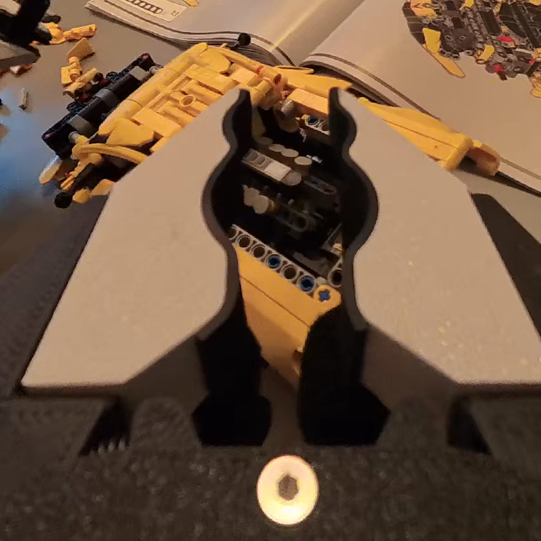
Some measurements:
- Depth estimate for the spot at (436, 360), please.
A. 138 mm
B. 69 mm
- B
- What's the z-distance of the spot at (412, 368) from the camera?
A. 70 mm
B. 32 mm
C. 152 mm
- A
- If I'm looking through this camera, how far away is the spot at (441, 80)?
A. 469 mm
B. 924 mm
C. 121 mm
D. 239 mm
- D
- Which would the camera see as farther away: the spot at (221, 184) or the spot at (206, 460)?
A. the spot at (221, 184)
B. the spot at (206, 460)
- A
- Estimate the distance between the camera and the spot at (321, 433).
A. 200 mm
B. 64 mm
C. 113 mm
- A
- Estimate depth: the spot at (256, 317).
A. 179 mm
B. 105 mm
C. 61 mm
D. 36 mm
- A
